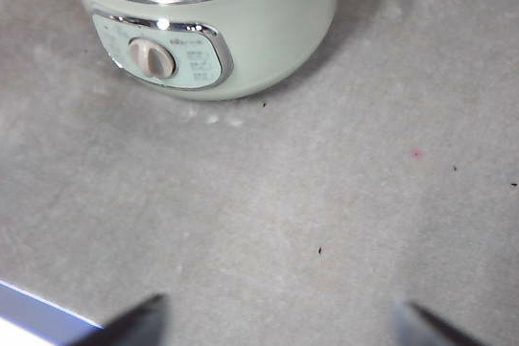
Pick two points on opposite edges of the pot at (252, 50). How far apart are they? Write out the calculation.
True size ≈ 19.5 cm
Edges: (103, 46), (318, 46)
Apparent size = 318 - 103 = 215 px
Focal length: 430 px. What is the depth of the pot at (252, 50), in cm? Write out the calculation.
Depth = focal length × true size / apparent size = 430 × 19.5 / 215 = 39.0 cm
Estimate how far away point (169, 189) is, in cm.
41.4
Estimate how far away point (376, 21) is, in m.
0.470
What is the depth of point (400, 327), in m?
0.124
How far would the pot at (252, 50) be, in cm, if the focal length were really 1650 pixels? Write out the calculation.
Depth = focal length × true size / apparent size = 1650 × 19.5 / 215 = 149.7 cm
